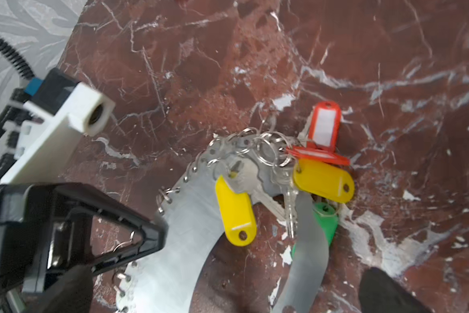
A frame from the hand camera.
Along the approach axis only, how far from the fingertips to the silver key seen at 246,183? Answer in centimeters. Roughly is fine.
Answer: 10 cm
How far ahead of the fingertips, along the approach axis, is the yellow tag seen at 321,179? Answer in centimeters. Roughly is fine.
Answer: 9 cm
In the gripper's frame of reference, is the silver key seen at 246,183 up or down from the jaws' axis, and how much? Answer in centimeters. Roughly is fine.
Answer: 4 cm down
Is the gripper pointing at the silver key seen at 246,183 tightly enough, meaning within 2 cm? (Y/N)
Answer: N
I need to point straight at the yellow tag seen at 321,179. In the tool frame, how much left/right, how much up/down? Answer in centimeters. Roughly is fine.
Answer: 7 cm to the right; 3 cm down
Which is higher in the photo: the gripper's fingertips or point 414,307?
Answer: the gripper's fingertips
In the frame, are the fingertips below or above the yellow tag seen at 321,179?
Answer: below
